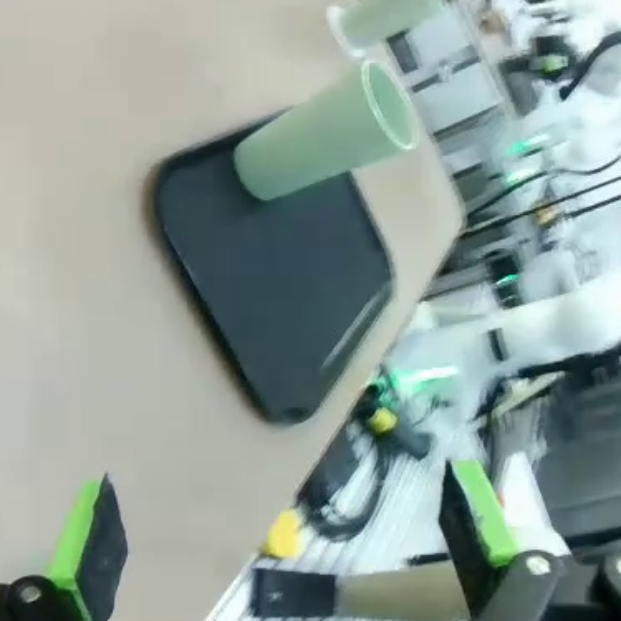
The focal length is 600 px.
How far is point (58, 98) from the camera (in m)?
0.42
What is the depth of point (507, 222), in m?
2.59
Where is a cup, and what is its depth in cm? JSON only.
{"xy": [356, 125], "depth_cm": 47.9}
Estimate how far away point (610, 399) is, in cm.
429.5
